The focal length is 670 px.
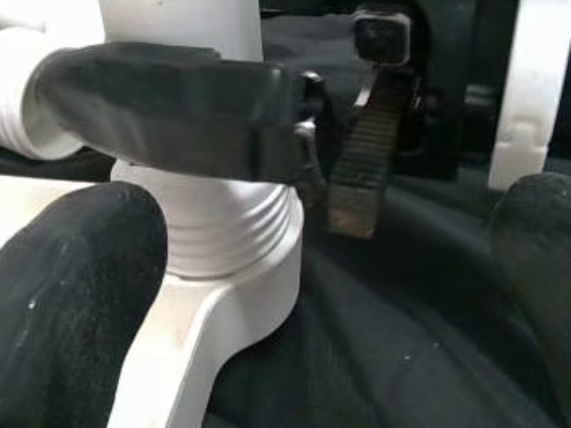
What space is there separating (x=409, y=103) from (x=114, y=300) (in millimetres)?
73

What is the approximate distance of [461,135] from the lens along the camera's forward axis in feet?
0.435

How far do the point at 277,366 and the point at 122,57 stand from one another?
10.9cm

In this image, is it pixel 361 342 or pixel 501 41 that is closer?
pixel 501 41

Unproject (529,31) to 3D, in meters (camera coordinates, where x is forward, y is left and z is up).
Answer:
(0.113, -0.042, 0.032)

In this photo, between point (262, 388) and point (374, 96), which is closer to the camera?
point (374, 96)

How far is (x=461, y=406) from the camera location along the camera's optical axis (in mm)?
187

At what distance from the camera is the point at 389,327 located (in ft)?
0.674

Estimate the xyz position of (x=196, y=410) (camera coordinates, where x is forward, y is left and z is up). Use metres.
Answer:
(0.175, 0.023, -0.051)

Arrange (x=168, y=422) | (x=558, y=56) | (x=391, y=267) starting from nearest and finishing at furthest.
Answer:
(x=558, y=56)
(x=168, y=422)
(x=391, y=267)

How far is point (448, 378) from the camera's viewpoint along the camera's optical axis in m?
0.193

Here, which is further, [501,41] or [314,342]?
[314,342]

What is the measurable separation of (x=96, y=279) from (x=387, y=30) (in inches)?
2.89

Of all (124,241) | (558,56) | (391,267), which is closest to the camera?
(124,241)

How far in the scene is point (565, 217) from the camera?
82mm

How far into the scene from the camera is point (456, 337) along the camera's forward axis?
0.663ft

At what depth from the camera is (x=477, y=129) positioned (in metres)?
0.130

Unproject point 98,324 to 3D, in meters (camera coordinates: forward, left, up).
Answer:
(0.074, 0.021, -0.012)

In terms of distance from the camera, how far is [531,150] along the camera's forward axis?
4.86 inches

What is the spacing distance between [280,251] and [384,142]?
70 mm

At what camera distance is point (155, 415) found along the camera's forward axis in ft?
0.518
